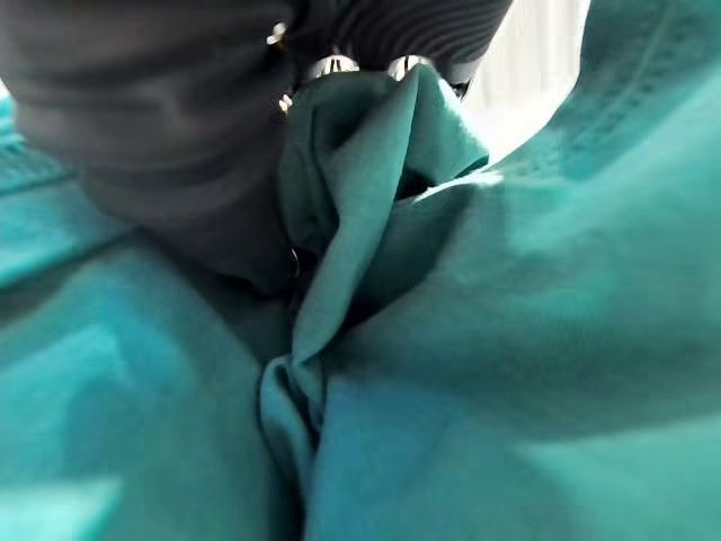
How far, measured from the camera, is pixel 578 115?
0.204 feet

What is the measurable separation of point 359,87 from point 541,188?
0.042 m

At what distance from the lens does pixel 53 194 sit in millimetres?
72

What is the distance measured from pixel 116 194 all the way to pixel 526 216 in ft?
0.282

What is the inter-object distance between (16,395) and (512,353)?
0.267 feet

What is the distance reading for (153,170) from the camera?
0.077 m

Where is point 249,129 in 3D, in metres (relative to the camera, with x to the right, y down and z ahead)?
(-0.020, -0.034, 0.076)

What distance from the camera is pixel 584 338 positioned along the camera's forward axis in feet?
0.201

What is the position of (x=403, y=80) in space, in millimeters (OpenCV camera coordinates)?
(12, -41, 70)

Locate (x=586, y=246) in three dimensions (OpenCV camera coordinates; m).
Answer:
(0.041, -0.007, 0.060)

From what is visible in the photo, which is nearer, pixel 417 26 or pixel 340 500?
pixel 340 500

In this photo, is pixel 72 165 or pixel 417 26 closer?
pixel 72 165

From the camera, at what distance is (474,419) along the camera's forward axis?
62mm

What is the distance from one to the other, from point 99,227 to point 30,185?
0.015 meters

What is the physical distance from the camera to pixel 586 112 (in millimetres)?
62

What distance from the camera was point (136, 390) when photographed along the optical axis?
0.206 ft

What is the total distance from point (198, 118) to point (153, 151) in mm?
11

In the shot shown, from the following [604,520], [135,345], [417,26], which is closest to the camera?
[604,520]

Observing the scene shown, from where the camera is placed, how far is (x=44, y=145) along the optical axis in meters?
0.064

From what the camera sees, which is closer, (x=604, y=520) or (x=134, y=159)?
(x=604, y=520)

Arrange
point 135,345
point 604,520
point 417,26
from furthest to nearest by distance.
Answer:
point 417,26 > point 135,345 > point 604,520

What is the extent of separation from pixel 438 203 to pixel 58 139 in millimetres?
71

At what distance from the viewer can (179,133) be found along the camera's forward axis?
0.069 metres
